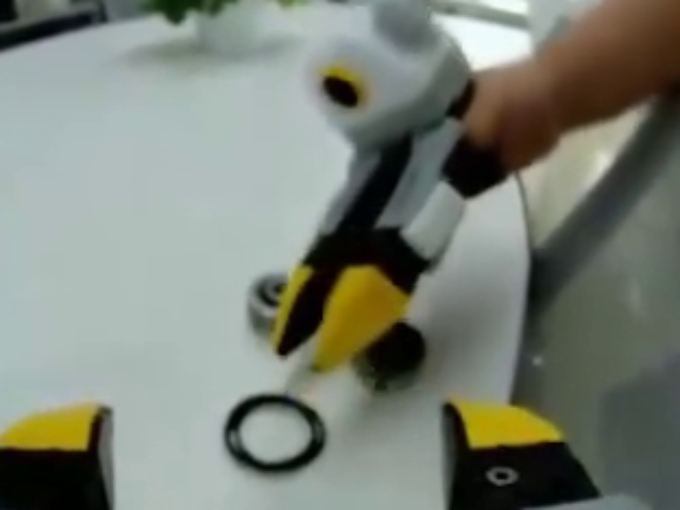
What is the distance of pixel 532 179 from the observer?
490mm

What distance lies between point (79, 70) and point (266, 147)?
485 mm

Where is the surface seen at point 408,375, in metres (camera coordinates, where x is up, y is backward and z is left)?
(-0.067, -0.249, -0.039)

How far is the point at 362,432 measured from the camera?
0.229 metres

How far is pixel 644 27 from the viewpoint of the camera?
0.759 feet

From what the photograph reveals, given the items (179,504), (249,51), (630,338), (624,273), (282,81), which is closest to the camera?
(179,504)

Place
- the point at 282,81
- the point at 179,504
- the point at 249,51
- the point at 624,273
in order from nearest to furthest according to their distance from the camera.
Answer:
1. the point at 179,504
2. the point at 624,273
3. the point at 282,81
4. the point at 249,51

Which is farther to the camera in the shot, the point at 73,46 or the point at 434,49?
the point at 73,46

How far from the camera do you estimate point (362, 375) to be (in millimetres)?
253

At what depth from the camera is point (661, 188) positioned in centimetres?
27.1

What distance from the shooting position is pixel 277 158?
0.468 metres

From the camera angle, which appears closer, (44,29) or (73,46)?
(73,46)

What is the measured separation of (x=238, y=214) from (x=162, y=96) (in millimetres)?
333

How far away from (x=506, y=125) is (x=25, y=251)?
35.1 centimetres

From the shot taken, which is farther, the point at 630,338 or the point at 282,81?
the point at 282,81

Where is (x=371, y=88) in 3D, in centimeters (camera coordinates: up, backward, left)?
(8.3, -22.2, -1.7)

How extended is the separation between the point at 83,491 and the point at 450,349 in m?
0.241

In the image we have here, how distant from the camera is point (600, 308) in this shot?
291 millimetres

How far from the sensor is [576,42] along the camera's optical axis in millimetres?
251

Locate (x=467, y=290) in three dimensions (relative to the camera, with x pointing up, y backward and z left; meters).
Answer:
(-0.027, -0.328, -0.093)

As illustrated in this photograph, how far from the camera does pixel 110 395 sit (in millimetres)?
221

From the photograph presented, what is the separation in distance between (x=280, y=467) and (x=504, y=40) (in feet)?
4.752

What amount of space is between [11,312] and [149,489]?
159mm
